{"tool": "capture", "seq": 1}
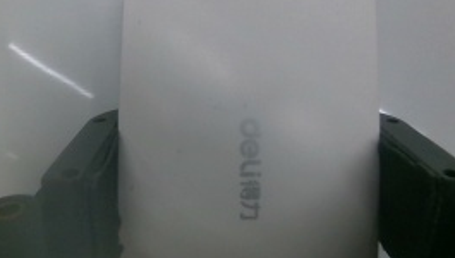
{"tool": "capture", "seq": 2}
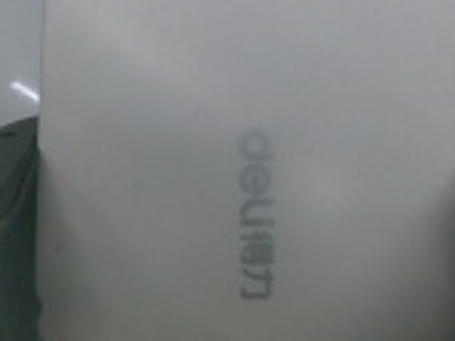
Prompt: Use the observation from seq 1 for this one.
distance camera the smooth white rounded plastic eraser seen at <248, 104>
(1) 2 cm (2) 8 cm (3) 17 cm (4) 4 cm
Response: 2

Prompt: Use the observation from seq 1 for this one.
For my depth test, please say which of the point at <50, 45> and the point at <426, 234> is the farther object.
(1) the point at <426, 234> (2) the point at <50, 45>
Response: 2

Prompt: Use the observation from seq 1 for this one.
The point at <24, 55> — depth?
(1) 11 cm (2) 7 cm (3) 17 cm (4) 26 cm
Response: 1

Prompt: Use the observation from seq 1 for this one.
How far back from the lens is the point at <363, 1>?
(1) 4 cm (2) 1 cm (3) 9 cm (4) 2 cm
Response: 3

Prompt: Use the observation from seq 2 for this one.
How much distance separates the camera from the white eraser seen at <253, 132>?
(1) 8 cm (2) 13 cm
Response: 1

